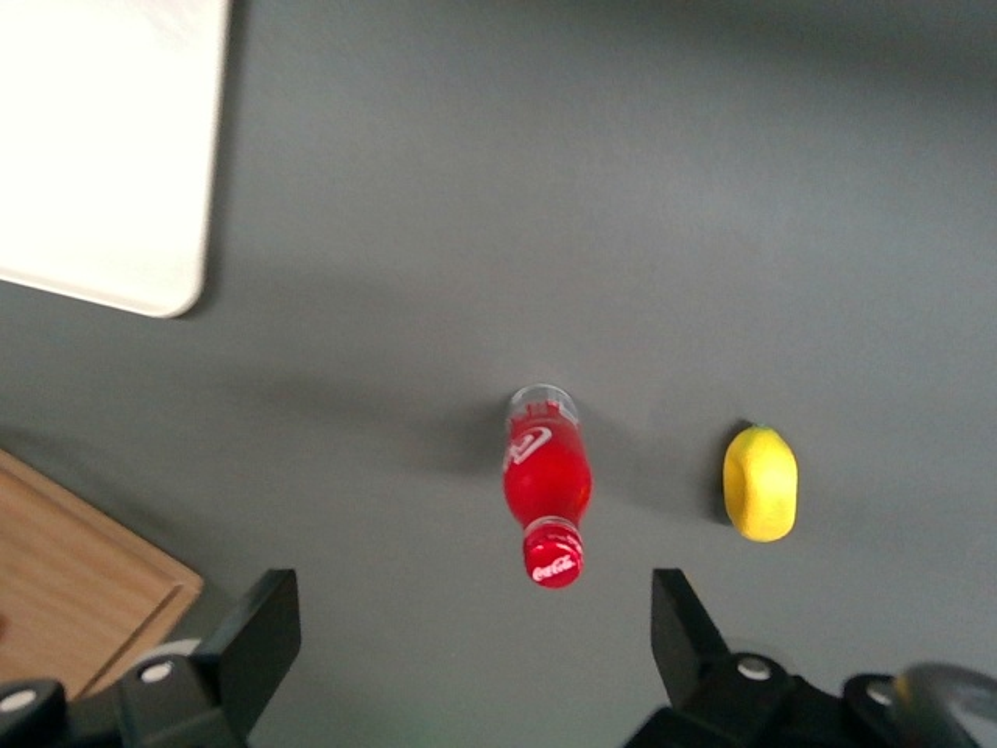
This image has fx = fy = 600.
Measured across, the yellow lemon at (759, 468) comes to 5.1 centimetres.
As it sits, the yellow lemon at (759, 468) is 5.0 centimetres tall.
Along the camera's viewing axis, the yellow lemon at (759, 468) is 41.3 centimetres out.
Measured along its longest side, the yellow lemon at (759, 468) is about 8.2 centimetres.
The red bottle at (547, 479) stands 18.3 centimetres high.
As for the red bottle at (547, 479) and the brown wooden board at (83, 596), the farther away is the brown wooden board.
